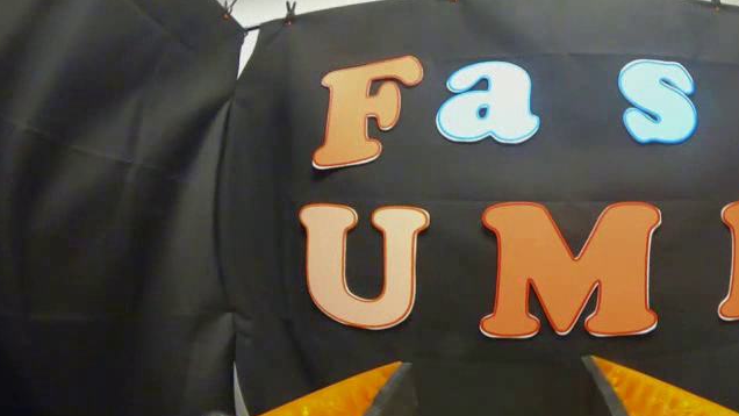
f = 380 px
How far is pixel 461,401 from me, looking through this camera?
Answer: 63.6 centimeters
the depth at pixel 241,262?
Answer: 86.1 centimeters
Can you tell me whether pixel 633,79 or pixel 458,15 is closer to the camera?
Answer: Pixel 633,79
